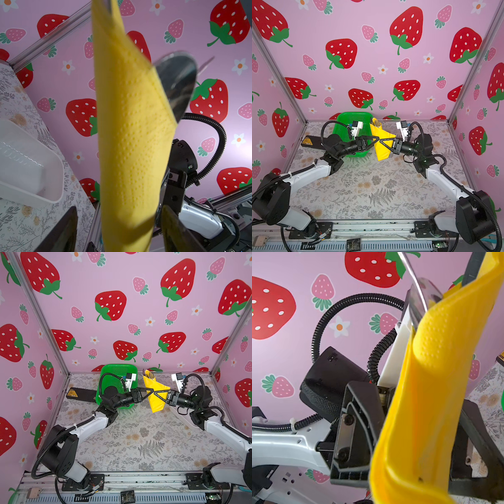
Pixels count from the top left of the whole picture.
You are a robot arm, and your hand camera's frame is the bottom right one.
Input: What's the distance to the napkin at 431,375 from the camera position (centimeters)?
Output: 7.6 cm from the camera.
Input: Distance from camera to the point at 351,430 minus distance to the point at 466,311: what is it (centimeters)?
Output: 9.1 cm farther.
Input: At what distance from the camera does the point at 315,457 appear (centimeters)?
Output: The point at 315,457 sits about 31.6 cm away.
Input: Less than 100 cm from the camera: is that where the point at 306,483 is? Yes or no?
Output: yes
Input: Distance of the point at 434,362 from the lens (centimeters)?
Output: It's 7.6 cm away.
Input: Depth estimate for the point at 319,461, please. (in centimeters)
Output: Depth: 31.6 cm.
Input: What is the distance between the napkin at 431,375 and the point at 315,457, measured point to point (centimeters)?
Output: It comes to 27.5 cm.
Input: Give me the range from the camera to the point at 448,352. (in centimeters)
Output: The point at 448,352 sits about 7.5 cm away.
